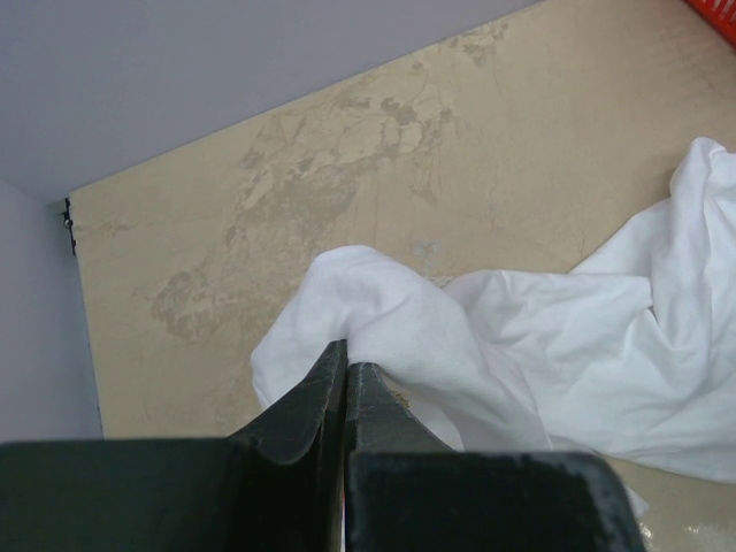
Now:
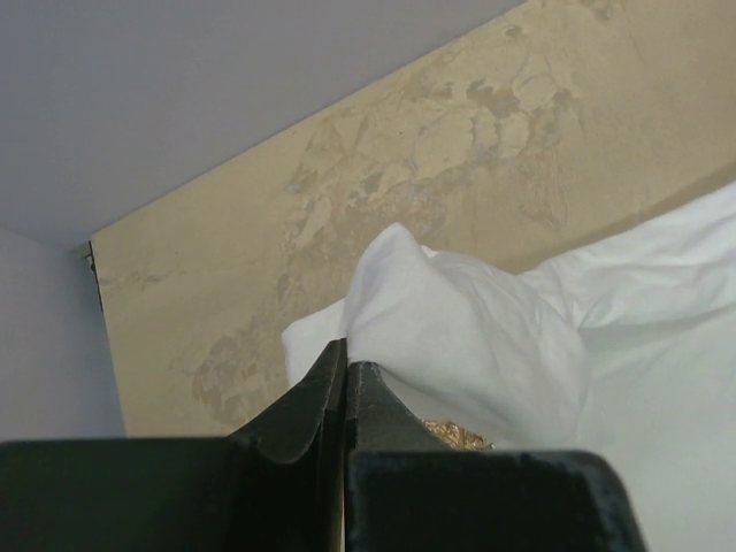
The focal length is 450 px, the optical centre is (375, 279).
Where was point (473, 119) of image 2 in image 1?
[383, 124]
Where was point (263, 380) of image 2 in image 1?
[210, 303]
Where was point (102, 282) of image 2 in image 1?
[78, 229]
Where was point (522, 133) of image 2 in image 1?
[416, 137]
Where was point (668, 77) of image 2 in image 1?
[516, 107]
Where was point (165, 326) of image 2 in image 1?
[131, 263]
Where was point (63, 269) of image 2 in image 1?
[42, 218]
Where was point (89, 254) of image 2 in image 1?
[64, 209]
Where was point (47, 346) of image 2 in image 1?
[28, 272]
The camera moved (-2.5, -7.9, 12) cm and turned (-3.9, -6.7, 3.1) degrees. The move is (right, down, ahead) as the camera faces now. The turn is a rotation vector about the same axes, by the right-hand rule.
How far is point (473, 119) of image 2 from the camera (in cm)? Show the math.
In image 1: (383, 124)
Lens distortion: small
Without the rotation = (383, 124) rotated by (3.9, 6.7, -3.1) degrees = (427, 86)
Shift in x = 427 − 473 = -46 px
Pixels from centre = 427 − 375 = 52 px
Depth = (focal length × move right − pixels from centre × move ahead) ÷ shift = (450 × (-2.5) − 52 × 12) ÷ (-46) = (-1125 − 624) ÷ (-46) = -1749 ÷ (-46) = 38.0 cm
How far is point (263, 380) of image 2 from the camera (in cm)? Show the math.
In image 1: (210, 303)
Lens distortion: small
Without the rotation = (210, 303) rotated by (3.9, 6.7, -3.1) degrees = (268, 279)
Shift in y = 279 − 380 = -101 px
Pixels from centre = 279 − 279 = 0 px
Depth = (focal length × move down − pixels from centre × move ahead) ÷ shift = (450 × (-7.9) − 0 × 12) ÷ (-101) = (-3555 − 0) ÷ (-101) = -3555 ÷ (-101) = 35.2 cm
